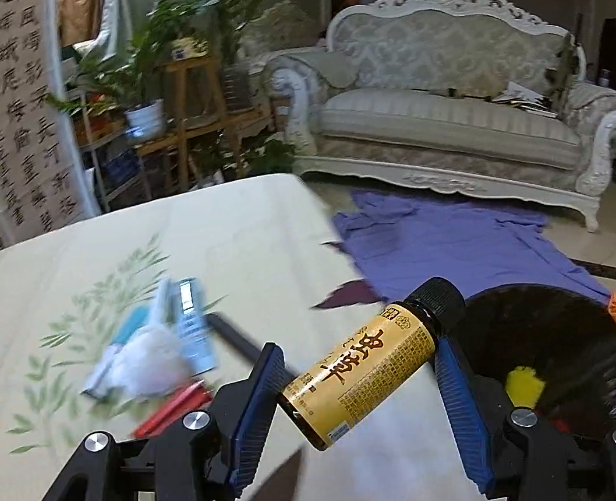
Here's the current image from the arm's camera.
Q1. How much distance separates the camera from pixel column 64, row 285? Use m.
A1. About 0.306 m.

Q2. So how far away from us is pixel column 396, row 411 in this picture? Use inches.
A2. Close to 7.0 in.

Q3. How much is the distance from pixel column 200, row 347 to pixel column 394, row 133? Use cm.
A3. Around 150.9 cm, point to point.

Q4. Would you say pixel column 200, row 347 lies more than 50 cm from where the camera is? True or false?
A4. false

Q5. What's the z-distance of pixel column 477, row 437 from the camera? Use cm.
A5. The camera is 6.8 cm from pixel column 477, row 437.

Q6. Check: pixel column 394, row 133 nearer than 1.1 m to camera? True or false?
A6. false

